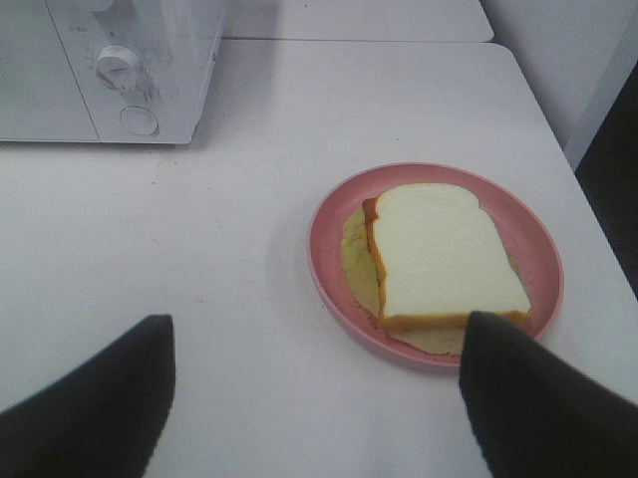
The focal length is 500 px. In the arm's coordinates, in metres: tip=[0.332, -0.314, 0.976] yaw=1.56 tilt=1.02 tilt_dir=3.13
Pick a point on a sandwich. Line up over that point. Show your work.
Sandwich: pixel (444, 254)
Where the gripper would land: below the image
Error right in the image ≈ 0.107 m
Error up in the image ≈ 0.165 m
Image right, in the arm's axes = (cos(yaw), sin(yaw)) = (cos(1.56), sin(1.56)) = (0.011, 1.000)
Image up, in the arm's axes = (-sin(yaw), cos(yaw)) = (-1.000, 0.011)
Move = error right · image right + error up · image up = 0.107 · (0.011, 1.000) + 0.165 · (-1.000, 0.011) = (-0.164, 0.109) m
Target = tip + move = (0.332, -0.314) + (-0.164, 0.109) = (0.168, -0.205) m
Length of the move = √((-0.164)² + 0.109²) = 0.197 m
Lined up before the move (within 0.02 m)? 0.197 ≥ 0.02, so no
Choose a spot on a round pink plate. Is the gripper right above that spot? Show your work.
Round pink plate: pixel (329, 234)
Where the gripper would land: below the image
Error right in the image ≈ 0.021 m
Error up in the image ≈ 0.210 m
Image right, in the arm's axes = (cos(yaw), sin(yaw)) = (cos(1.56), sin(1.56)) = (0.011, 1.000)
Image up, in the arm's axes = (-sin(yaw), cos(yaw)) = (-1.000, 0.011)
Move = error right · image right + error up · image up = 0.021 · (0.011, 1.000) + 0.210 · (-1.000, 0.011) = (-0.210, 0.023) m
Target = tip + move = (0.332, -0.314) + (-0.210, 0.023) = (0.122, -0.291) m
Length of the move = √((-0.210)² + 0.023²) = 0.211 m
Lined up (within 0.02 m)? 0.211 ≥ 0.02, so no
